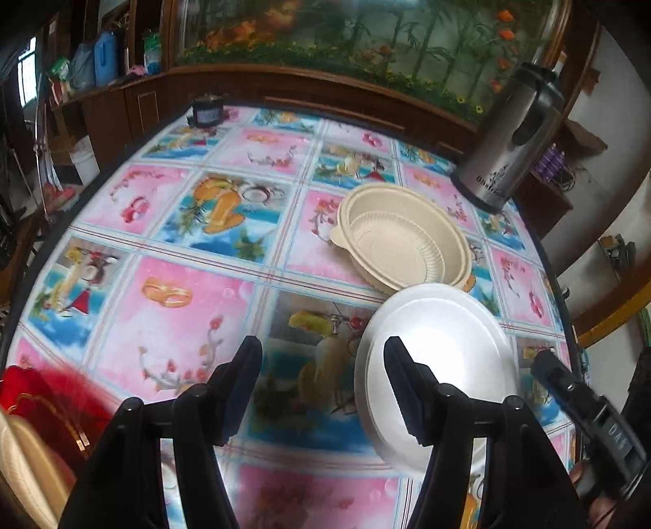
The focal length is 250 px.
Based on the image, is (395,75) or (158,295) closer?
(158,295)

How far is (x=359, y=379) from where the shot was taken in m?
0.134

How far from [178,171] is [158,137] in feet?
0.495

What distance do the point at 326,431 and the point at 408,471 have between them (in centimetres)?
7.2

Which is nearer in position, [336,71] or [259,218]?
[259,218]

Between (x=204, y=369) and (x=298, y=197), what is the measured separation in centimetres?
21.4

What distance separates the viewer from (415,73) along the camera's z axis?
31.83 inches

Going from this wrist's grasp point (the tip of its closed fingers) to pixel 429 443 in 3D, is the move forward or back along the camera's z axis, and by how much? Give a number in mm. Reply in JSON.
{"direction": "back", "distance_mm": 70}

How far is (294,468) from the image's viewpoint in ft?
0.457

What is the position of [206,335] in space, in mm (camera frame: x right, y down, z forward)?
(-93, 48, 181)

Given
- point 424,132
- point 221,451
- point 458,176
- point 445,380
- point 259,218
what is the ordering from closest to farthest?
point 221,451
point 445,380
point 259,218
point 458,176
point 424,132

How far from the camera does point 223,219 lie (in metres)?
0.249

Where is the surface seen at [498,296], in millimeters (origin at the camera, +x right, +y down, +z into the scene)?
(234, 28, 273)

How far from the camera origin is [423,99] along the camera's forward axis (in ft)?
2.893

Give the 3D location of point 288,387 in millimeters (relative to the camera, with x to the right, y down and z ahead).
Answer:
(-26, 84, 173)

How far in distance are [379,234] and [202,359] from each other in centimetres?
22.2

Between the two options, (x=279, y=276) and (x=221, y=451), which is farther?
(x=279, y=276)

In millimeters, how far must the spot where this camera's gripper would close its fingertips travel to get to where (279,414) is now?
79

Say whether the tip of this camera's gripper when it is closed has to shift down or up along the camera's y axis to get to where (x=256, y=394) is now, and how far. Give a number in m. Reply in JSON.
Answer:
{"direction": "down", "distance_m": 0.053}

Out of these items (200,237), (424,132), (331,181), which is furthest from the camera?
(424,132)

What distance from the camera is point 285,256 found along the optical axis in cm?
23.9

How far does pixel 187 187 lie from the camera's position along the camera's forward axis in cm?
26.7

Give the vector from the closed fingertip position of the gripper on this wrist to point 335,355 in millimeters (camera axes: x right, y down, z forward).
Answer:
(11, 30, 64)

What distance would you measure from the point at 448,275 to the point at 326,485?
220 mm

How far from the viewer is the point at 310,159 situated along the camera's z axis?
0.345m

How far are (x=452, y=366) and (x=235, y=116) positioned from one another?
1.717 feet

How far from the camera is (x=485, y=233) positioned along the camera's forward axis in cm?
34.5
